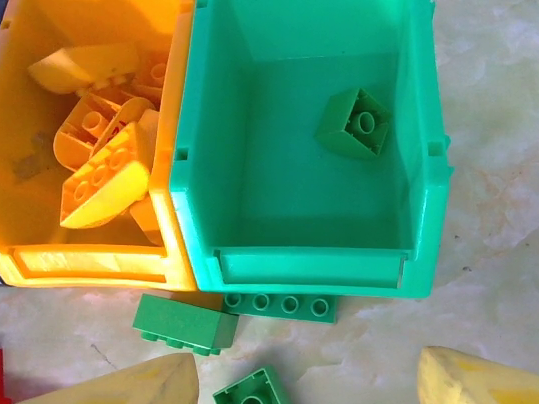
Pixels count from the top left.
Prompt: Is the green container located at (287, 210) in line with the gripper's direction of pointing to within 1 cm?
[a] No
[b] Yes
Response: a

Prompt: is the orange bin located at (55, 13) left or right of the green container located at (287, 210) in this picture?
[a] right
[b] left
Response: b

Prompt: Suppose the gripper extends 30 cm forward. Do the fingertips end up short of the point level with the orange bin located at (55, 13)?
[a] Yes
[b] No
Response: b

